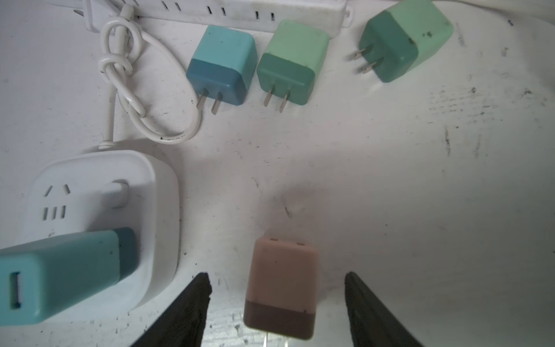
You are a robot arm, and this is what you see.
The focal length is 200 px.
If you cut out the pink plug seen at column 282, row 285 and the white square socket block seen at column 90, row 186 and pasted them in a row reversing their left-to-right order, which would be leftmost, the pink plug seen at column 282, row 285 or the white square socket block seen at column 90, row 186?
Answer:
the pink plug
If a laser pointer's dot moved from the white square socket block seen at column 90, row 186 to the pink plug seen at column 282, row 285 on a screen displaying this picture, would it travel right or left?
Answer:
right
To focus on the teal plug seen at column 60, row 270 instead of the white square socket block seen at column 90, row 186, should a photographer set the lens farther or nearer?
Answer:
nearer
